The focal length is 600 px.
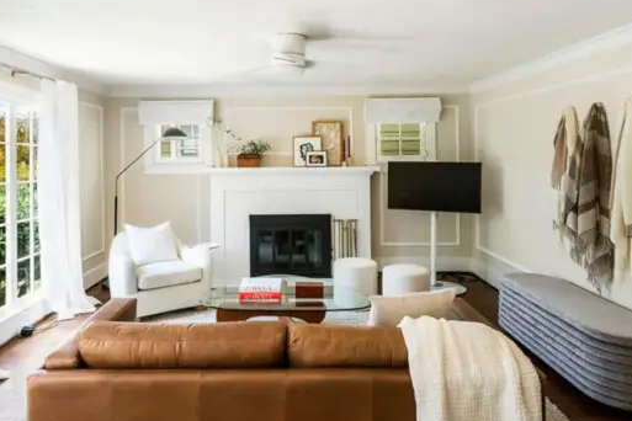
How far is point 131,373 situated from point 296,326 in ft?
2.30

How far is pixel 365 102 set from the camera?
718cm

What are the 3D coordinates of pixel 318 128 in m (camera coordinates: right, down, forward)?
(0.02, -0.98, 7.17)

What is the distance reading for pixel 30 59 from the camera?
4.94 meters

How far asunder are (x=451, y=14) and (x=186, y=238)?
440 cm

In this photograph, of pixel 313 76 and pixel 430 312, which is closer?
pixel 430 312

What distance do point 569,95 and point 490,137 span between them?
192 cm

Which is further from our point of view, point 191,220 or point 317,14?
point 191,220

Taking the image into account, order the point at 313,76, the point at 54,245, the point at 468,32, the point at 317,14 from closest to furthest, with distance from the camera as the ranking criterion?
the point at 317,14 → the point at 468,32 → the point at 54,245 → the point at 313,76

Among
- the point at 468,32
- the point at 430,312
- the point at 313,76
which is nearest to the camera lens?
the point at 430,312

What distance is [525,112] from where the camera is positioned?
5738 millimetres

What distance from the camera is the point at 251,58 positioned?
5.13m

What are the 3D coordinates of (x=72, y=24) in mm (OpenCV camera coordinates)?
(-1569, -1199, 3795)

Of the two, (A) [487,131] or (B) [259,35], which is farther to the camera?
(A) [487,131]

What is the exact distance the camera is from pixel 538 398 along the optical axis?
229 centimetres

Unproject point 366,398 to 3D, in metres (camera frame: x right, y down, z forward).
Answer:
(0.20, 0.74, 2.33)

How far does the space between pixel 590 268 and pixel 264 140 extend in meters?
4.03

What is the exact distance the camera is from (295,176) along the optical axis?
6901 mm

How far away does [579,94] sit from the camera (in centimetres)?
464

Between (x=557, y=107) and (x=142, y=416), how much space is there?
417 cm

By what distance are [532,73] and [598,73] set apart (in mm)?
1197

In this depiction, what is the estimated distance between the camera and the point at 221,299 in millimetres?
4312

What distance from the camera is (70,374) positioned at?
7.59 ft
